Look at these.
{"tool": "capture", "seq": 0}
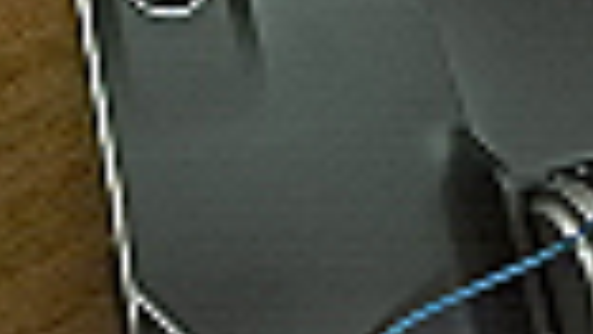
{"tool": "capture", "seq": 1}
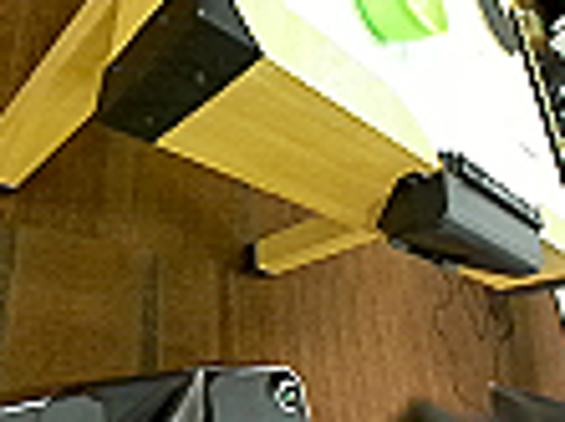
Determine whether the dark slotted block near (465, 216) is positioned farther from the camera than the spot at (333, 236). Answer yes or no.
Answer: No
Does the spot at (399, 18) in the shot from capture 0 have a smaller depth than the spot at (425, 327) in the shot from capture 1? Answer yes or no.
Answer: Yes
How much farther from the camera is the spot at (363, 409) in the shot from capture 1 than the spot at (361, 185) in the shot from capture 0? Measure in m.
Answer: 0.981 m
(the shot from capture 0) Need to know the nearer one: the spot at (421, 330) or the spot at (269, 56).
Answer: The spot at (421, 330)
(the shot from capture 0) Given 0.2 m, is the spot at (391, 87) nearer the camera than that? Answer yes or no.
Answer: No
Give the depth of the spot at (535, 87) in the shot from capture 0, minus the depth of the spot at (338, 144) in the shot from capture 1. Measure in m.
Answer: 0.107 m
